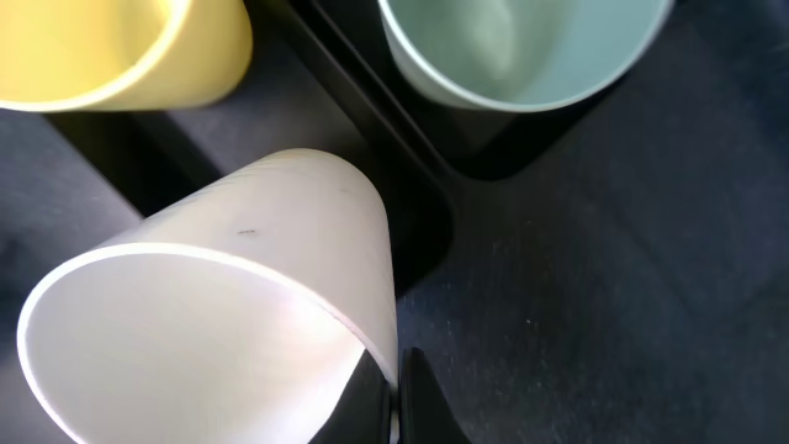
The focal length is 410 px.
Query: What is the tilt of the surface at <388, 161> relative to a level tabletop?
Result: 0°
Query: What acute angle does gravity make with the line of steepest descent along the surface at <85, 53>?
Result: 4°
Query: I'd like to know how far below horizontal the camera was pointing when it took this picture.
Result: 78°
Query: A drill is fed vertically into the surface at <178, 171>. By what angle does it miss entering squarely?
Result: 2°
